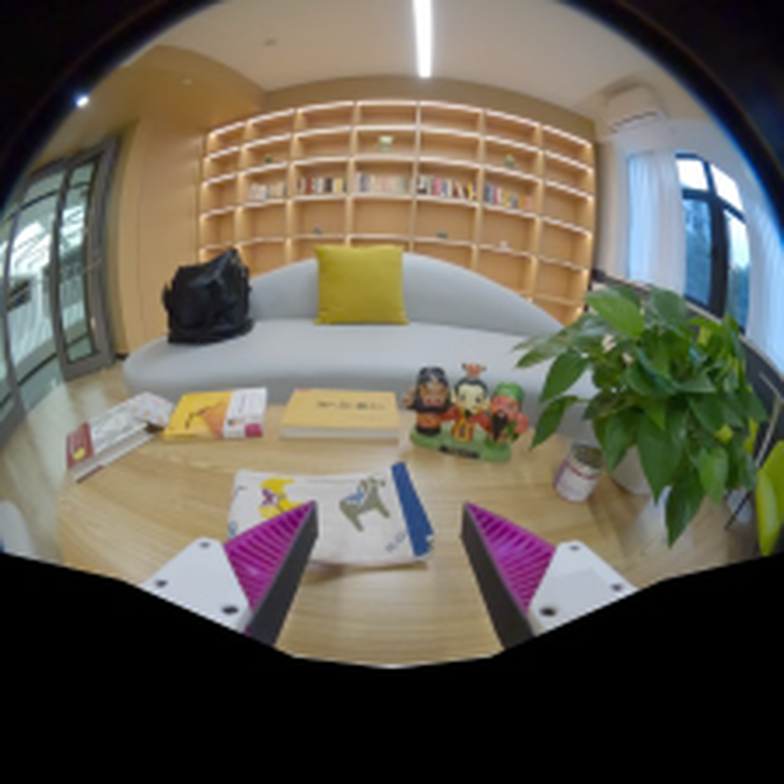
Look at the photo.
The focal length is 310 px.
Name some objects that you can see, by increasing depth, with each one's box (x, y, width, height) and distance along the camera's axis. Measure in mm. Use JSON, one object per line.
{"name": "white tin can", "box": [556, 441, 46, 59], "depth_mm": 373}
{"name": "colorful figurine", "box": [486, 382, 42, 62], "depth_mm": 455}
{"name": "colorful figurine", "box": [444, 364, 46, 77], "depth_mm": 468}
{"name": "colorful figurine", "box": [402, 368, 50, 70], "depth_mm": 483}
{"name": "yellow book", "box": [164, 388, 102, 53], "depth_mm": 525}
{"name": "yellow book", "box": [280, 388, 119, 53], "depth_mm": 537}
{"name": "black leather bag", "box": [161, 248, 91, 95], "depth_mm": 952}
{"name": "yellow pillow", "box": [315, 245, 95, 81], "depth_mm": 1285}
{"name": "light gray sofa", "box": [122, 252, 438, 172], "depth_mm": 1425}
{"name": "wooden bookshelf", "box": [200, 98, 395, 228], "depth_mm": 2274}

